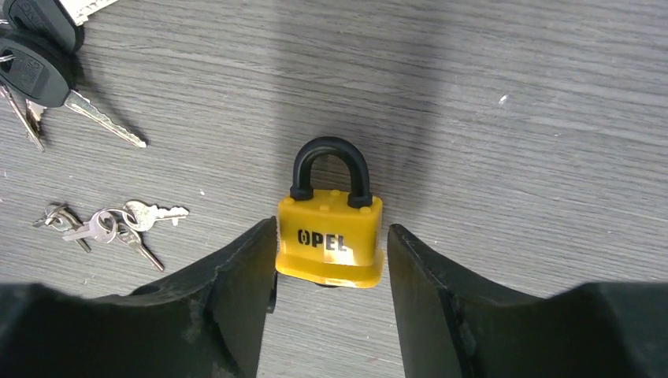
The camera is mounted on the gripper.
the padlock at pixel (x=330, y=241) z-depth	14.4 cm
